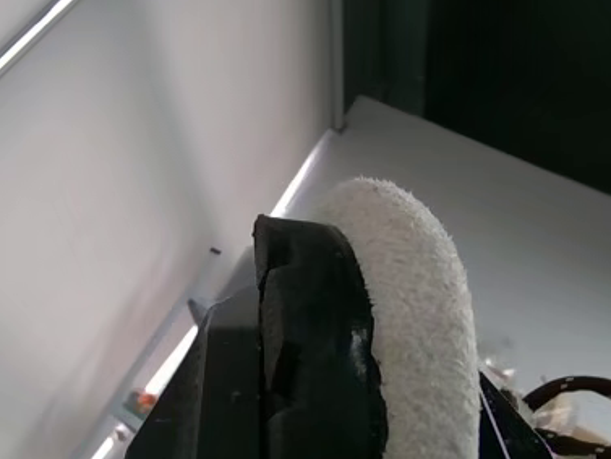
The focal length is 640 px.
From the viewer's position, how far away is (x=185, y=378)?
71mm

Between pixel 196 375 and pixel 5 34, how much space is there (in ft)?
4.102

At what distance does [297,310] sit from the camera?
0.230 ft

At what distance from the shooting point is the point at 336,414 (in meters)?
0.062

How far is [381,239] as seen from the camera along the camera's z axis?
76mm

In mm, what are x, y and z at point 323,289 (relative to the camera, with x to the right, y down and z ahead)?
(2, 7, 72)

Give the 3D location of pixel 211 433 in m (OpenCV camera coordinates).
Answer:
(-0.009, 0.020, 0.061)

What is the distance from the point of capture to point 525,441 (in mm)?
68

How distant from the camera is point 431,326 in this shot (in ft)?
0.213

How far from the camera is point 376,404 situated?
64 mm

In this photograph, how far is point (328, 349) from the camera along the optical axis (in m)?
0.066

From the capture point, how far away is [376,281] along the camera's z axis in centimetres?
7.1

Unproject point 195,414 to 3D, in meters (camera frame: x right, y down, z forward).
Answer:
(-0.011, 0.019, 0.064)

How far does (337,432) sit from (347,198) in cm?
3.4
